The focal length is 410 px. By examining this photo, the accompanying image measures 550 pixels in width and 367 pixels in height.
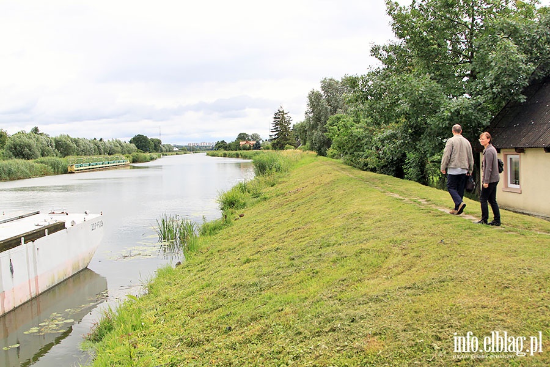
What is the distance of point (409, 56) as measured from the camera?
18.3 meters

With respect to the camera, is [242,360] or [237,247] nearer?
[242,360]

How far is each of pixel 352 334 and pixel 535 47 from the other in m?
14.6

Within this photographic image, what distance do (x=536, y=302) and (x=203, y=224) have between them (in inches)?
578

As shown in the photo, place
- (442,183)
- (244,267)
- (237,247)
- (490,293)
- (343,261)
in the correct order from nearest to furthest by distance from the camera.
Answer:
(490,293), (343,261), (244,267), (237,247), (442,183)

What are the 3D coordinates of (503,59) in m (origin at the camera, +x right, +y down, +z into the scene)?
(7.65, -4.14, 13.62)

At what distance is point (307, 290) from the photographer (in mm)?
6387

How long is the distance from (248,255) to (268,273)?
7.43 feet

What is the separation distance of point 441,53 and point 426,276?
43.9ft

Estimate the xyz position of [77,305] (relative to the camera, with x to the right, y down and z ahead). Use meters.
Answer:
(-5.24, 3.24, 10.81)

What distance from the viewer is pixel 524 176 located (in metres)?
14.0

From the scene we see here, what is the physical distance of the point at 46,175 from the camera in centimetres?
5897

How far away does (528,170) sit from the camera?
45.4 feet

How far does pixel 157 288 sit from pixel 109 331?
6.11 ft

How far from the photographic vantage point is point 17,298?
9938mm

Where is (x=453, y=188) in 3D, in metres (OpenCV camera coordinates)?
(3.96, 0.10, 9.03)

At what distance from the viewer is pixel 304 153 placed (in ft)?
193

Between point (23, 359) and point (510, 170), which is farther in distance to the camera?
point (510, 170)

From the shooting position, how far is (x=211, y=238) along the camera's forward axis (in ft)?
48.3

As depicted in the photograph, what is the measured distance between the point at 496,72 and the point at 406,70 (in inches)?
209

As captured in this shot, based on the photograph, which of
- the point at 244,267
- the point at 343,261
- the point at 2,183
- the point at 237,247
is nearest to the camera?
the point at 343,261

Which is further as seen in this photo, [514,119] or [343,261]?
[514,119]

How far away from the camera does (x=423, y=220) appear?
8.56m
